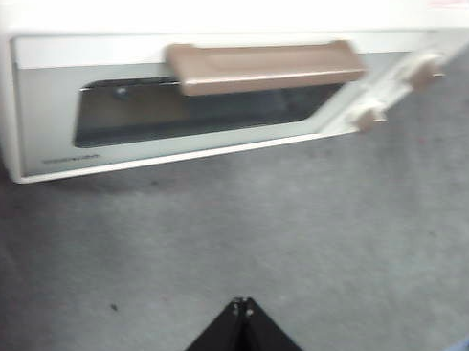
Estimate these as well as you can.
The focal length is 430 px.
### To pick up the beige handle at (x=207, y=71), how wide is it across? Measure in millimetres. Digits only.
26

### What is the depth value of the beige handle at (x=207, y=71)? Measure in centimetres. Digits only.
23.1

